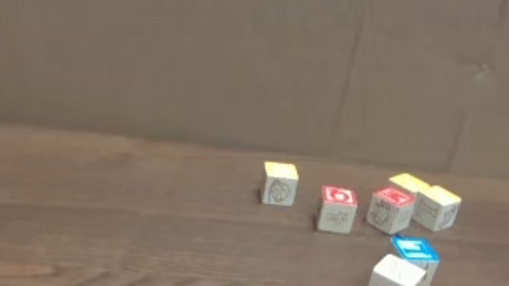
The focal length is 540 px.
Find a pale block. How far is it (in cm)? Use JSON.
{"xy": [337, 198], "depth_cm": 47.6}
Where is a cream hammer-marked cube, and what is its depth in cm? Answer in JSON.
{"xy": [396, 276], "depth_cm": 38.6}
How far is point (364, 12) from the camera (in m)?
0.56
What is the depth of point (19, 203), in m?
0.46
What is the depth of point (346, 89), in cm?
59.9
